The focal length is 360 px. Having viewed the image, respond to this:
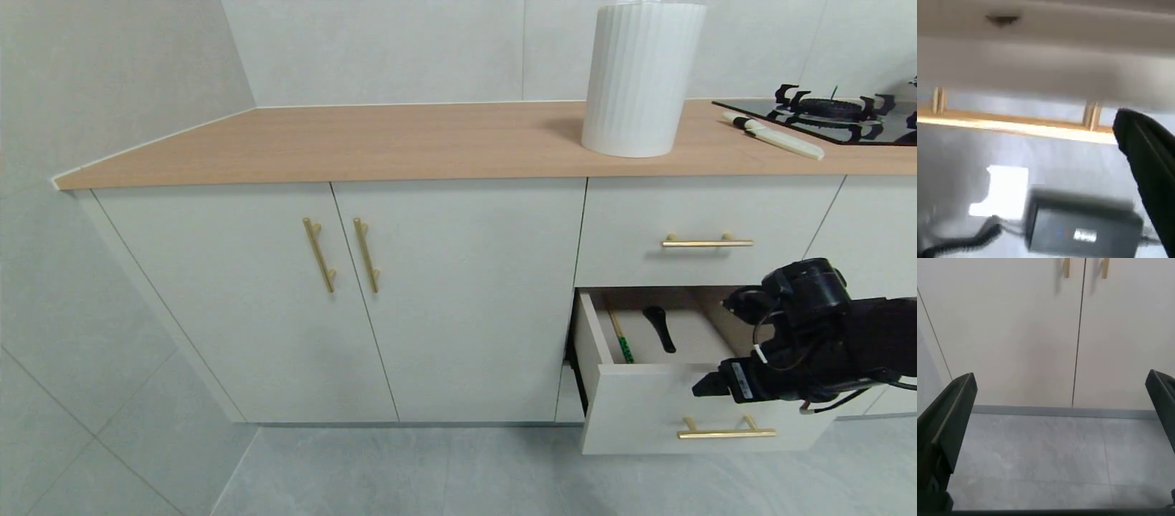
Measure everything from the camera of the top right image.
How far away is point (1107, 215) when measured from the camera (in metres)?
0.720

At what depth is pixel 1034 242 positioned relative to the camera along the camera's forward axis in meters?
0.703

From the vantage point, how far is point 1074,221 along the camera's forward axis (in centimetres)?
70.8

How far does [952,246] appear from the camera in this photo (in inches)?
27.40
